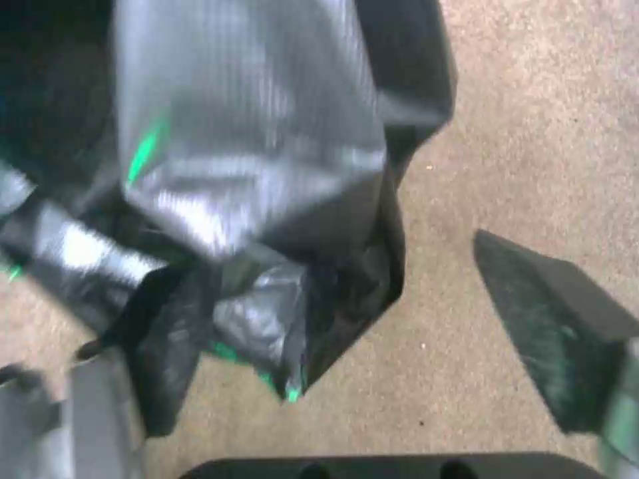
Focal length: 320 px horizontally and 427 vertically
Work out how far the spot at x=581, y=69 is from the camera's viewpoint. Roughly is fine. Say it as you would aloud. forty-one centimetres
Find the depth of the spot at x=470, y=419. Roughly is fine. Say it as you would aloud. thirty-six centimetres
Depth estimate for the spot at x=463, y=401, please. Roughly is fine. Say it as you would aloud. thirty-seven centimetres
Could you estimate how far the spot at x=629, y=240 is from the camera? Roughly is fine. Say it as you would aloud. thirty-six centimetres
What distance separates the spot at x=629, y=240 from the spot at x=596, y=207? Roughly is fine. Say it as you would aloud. four centimetres
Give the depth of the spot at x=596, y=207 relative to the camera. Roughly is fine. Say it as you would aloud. thirty-seven centimetres
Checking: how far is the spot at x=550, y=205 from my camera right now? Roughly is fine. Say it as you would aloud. thirty-eight centimetres
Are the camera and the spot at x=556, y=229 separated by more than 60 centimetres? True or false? false
